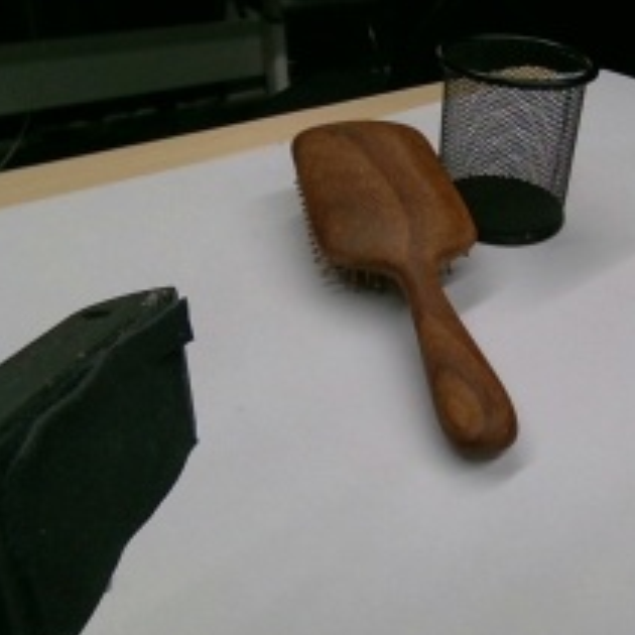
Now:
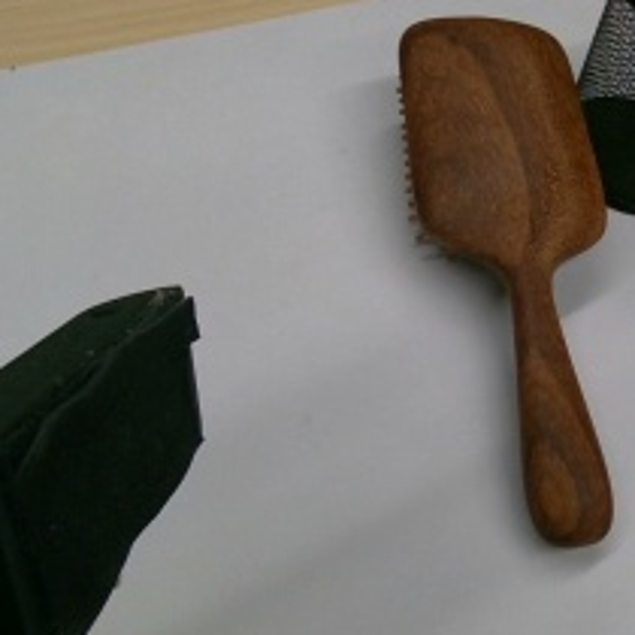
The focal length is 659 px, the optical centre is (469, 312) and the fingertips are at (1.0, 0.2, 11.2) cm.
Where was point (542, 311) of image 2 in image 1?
[430, 289]
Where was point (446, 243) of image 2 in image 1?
[342, 259]
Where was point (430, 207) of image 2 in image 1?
[327, 236]
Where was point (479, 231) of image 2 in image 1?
[369, 243]
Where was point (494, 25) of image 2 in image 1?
[363, 123]
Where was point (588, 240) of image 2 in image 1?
[462, 243]
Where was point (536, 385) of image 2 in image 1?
[433, 337]
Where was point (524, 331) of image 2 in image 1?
[418, 305]
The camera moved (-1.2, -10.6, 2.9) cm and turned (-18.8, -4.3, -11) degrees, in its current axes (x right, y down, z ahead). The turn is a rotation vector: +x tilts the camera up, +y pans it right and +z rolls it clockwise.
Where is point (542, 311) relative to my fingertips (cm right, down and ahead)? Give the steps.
In image 1: (430, 289)
Lens distortion: small
Without the rotation = (430, 289) rotated by (18.8, 4.3, 11) degrees = (506, 60)
Parallax in y = 60 - 311 = -251 px
Pixels from centre = 60 - 312 = -252 px
Depth = (focal length * move down - pixels from centre * move ahead) / parallax = (659 * (-10.6) - (-252) * 2.9) / (-251) = (-6985.4 - (-730.8)) / (-251) = -6254.6 / (-251) = 24.9 cm
Right of the camera = (x - centre x) * depth / focal length = (542 - 469) * 24.9 / 659 = 2.8 cm
Down from the camera = (y - centre y) * depth / focal length = (311 - 312) * 24.9 / 659 = 0.0 cm
Offset = (right, down, depth) - fingertips = (2.8, 0.0, 24.9) - (1.0, 0.2, 11.2) = (1.8, -0.2, 13.7) cm
If I closed now, would that point be between the fingertips? no
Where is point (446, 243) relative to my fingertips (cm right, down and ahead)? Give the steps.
In image 1: (342, 259)
Lens distortion: small
Without the rotation = (342, 259) rotated by (18.8, 4.3, 11) degrees = (419, 9)
Parallax in y = 9 - 243 = -234 px
Pixels from centre = 9 - 312 = -303 px
Depth = (focal length * move down - pixels from centre * move ahead) / parallax = (659 * (-10.6) - (-303) * 2.9) / (-234) = (-6985.4 - (-878.7)) / (-234) = -6106.7 / (-234) = 26.1 cm
Right of the camera = (x - centre x) * depth / focal length = (446 - 469) * 26.1 / 659 = -0.9 cm
Down from the camera = (y - centre y) * depth / focal length = (243 - 312) * 26.1 / 659 = -2.7 cm
Offset = (right, down, depth) - fingertips = (-0.9, -2.7, 26.1) - (1.0, 0.2, 11.2) = (-1.9, -2.9, 14.9) cm
If I closed now, would that point be between the fingertips? no
